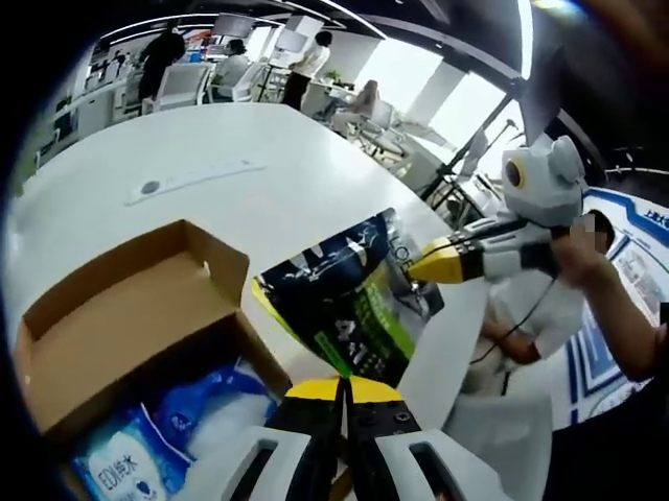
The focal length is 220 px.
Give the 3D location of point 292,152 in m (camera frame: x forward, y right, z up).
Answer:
(0.507, -0.140, 0.316)

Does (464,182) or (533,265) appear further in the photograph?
(464,182)

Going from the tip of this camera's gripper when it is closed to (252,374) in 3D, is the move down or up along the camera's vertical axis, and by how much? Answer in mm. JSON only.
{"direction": "down", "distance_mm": 33}

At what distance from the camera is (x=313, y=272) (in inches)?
5.44

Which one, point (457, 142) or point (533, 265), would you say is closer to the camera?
point (533, 265)

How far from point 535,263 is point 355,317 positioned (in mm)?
147

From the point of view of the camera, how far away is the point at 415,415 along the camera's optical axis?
0.793 feet

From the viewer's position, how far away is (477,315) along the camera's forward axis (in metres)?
0.440

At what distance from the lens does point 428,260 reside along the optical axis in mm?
174

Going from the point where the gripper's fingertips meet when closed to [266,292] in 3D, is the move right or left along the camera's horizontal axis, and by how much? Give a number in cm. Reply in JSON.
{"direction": "left", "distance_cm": 4.2}

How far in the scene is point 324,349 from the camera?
0.418 ft

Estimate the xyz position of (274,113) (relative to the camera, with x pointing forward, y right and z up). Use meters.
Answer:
(0.677, -0.283, 0.638)

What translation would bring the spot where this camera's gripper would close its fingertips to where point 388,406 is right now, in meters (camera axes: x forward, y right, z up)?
(-0.051, 0.019, -0.001)

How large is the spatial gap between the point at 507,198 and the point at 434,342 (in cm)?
25.5

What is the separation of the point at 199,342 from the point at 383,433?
138mm

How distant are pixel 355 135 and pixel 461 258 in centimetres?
271.0

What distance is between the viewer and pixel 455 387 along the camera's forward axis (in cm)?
29.6

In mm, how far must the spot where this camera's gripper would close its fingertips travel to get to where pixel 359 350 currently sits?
21

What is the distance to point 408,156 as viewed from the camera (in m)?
2.273

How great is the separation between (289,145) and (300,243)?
1.230 feet

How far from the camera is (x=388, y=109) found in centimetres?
210.8

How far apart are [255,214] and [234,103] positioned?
741 millimetres

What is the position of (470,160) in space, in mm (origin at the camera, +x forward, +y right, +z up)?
(686, 492, 446)

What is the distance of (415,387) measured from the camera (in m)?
0.269

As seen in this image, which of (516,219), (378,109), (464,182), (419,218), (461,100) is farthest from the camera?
(461,100)

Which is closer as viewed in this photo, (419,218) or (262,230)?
(262,230)

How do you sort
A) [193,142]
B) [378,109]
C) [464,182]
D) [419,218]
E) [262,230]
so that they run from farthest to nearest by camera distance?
[378,109], [464,182], [419,218], [193,142], [262,230]
